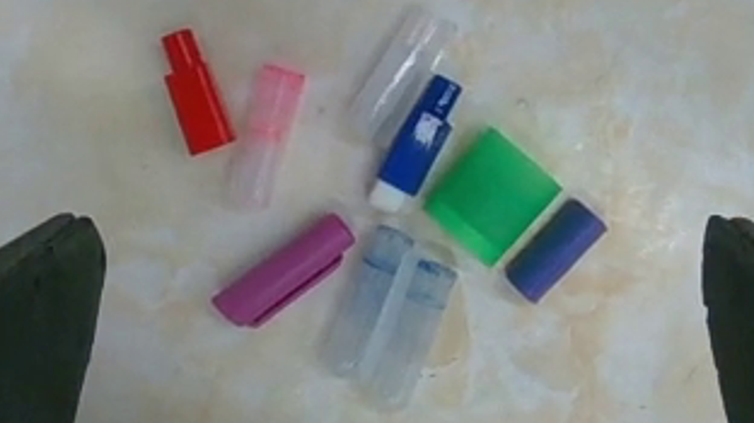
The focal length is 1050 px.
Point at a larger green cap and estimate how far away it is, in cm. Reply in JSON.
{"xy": [491, 196], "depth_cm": 28.5}
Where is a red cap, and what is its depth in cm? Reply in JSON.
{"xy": [192, 88], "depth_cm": 28.2}
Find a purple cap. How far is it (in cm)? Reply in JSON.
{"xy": [300, 264], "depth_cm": 28.8}
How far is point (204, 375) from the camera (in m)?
0.297
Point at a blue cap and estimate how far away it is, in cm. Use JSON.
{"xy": [571, 233], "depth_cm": 29.1}
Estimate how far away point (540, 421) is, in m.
0.301
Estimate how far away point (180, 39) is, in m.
0.285
